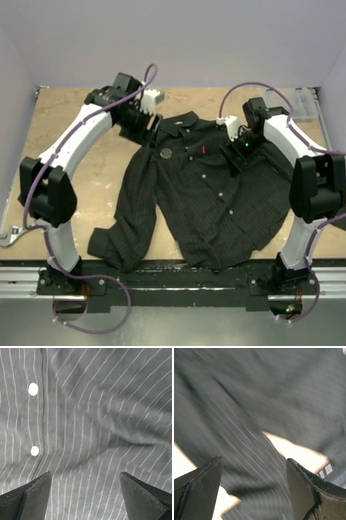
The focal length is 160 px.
### From the tips of the fingers, how far is it to the cloth at column 112, row 401?
A: 4.4 cm
B: 8.8 cm
B

